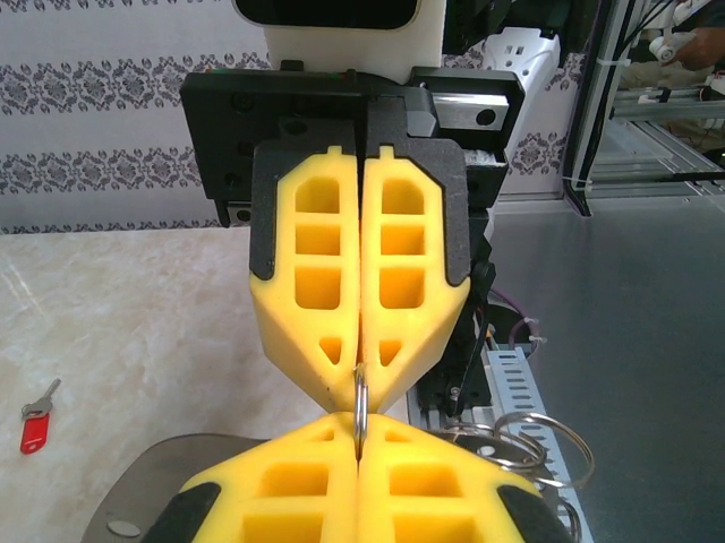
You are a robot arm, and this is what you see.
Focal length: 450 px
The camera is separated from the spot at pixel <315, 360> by 97mm.
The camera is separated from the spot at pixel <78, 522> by 360mm.
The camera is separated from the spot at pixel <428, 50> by 130mm.
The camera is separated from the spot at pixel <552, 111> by 649mm.
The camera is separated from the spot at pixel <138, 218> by 784mm.
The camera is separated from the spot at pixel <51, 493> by 380mm.
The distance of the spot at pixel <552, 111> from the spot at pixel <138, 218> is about 700mm.
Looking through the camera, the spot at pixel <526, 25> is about 398mm away.
